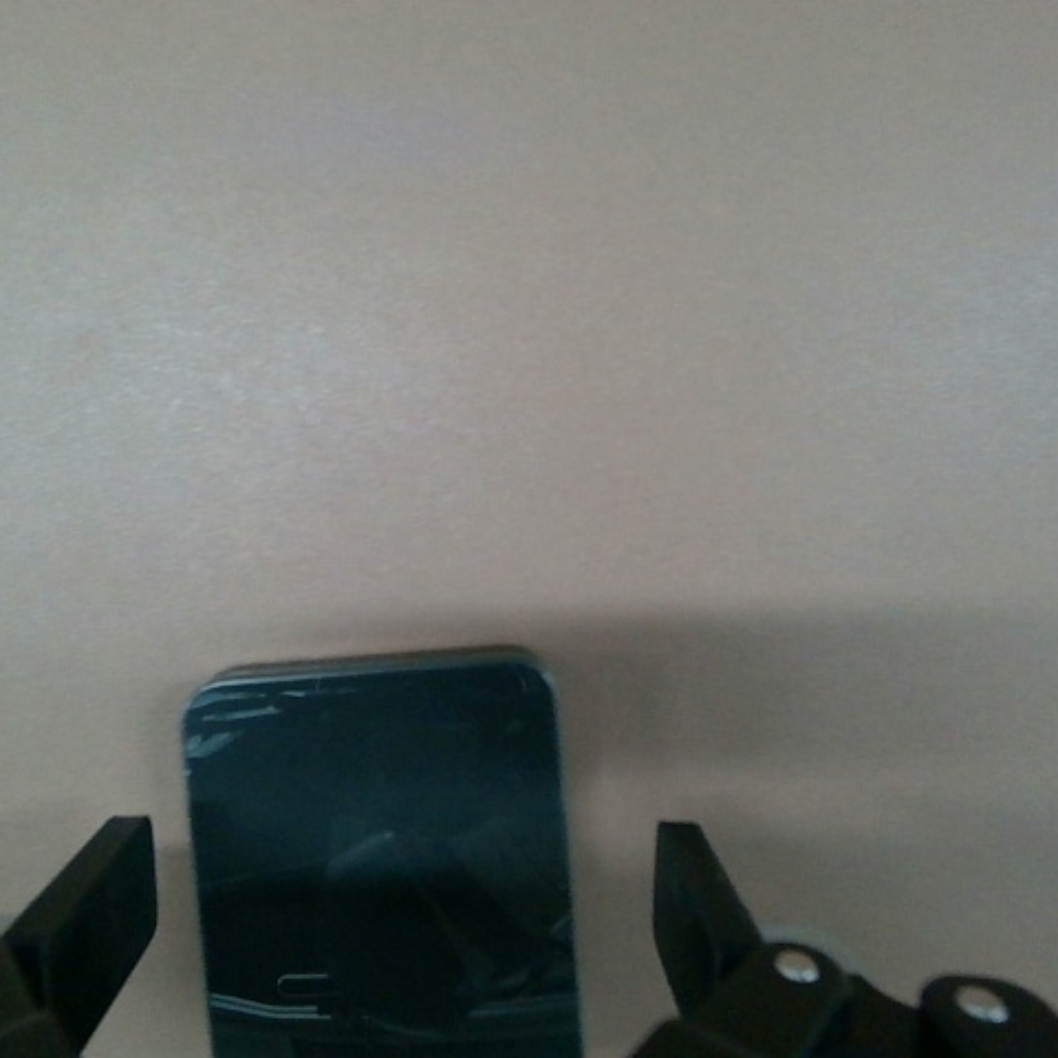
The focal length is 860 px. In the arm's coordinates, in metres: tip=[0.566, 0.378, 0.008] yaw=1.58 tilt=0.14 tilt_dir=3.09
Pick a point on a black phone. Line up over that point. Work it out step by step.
Black phone: at (382, 770)
Where the gripper would land: (412, 840)
Gap right in the image ≈ -0.006 m
Gap up in the image ≈ 0.014 m
Image right, in the arm's axes = (cos(yaw), sin(yaw)) = (cos(1.58), sin(1.58)) = (-0.009, 1.000)
Image up, in the arm's axes = (-sin(yaw), cos(yaw)) = (-1.000, -0.009)
Move = gap right * image right + gap up * image up = -0.006 * (-0.009, 1.000) + 0.014 * (-1.000, -0.009) = (-0.014, -0.006) m
Goal = tip + move = (0.566, 0.378) + (-0.014, -0.006) = (0.552, 0.372) m
Length of the move = sqrt((-0.014)^2 + (-0.006)^2) = 0.015 m
Lined up to begin with (within 0.02 m)? 0.015 < 0.02, so yes
